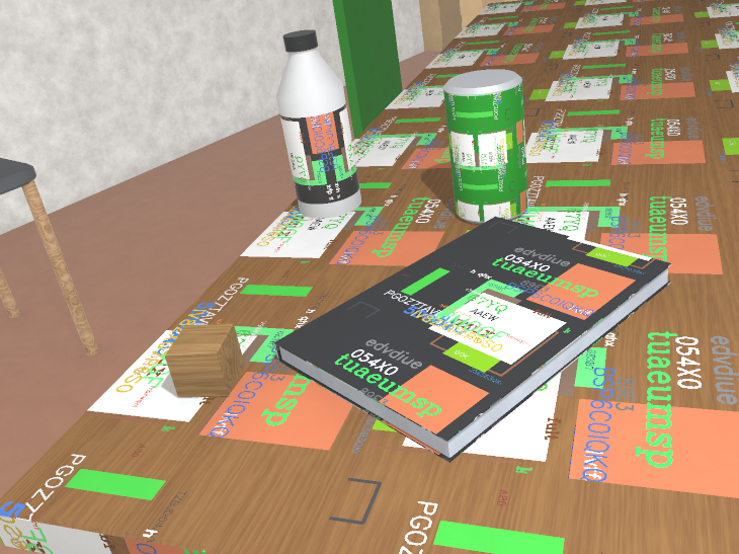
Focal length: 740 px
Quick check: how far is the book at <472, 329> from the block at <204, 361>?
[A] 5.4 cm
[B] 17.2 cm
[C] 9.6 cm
B
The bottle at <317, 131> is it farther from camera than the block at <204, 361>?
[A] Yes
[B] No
A
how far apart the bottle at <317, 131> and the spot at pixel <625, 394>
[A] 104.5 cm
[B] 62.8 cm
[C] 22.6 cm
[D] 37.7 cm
D
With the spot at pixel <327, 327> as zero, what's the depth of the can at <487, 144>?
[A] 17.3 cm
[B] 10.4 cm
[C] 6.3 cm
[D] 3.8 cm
B
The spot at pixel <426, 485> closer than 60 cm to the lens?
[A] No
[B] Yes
B
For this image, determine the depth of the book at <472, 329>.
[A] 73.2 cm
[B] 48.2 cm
B
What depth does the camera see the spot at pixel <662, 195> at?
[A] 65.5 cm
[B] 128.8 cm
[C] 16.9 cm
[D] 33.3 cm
A
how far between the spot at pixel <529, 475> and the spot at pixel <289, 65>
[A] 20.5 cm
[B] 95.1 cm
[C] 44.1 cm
C
